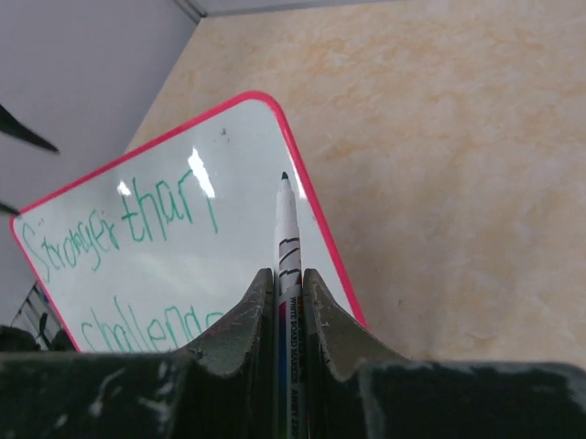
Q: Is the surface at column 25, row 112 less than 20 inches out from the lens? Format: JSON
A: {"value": false}
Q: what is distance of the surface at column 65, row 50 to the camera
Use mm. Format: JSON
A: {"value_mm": 810}
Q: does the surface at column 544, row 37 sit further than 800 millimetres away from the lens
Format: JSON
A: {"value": false}
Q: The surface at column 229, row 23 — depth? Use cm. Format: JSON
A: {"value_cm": 84.7}
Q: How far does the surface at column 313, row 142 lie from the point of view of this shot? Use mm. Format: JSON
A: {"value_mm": 565}
